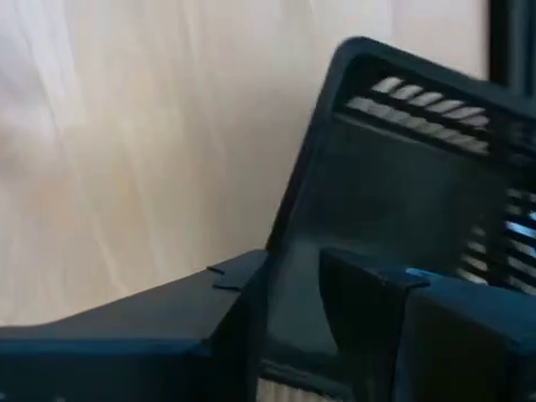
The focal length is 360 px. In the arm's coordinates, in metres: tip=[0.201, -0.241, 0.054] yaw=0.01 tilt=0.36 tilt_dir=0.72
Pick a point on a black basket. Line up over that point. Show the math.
Black basket: at (446, 184)
Spot straight below the gripper: (236, 225)
Gap right in the image: about 0.122 m
Gap up in the image: about 0.019 m
Image right, in the arm's axes = (cos(yaw), sin(yaw)) = (cos(0.01), sin(0.01)) = (1.000, 0.010)
Image up, in the arm's axes = (-sin(yaw), cos(yaw)) = (-0.010, 1.000)
Move = gap right * image right + gap up * image up = 0.122 * (1.000, 0.010) + 0.019 * (-0.010, 1.000) = (0.122, 0.020) m
Target = tip + move = (0.201, -0.241) + (0.122, 0.020) = (0.323, -0.221) m
Length of the move = sqrt(0.122^2 + 0.020^2) = 0.124 m
Already lined up (within 0.02 m)? 0.124 >= 0.02, so no
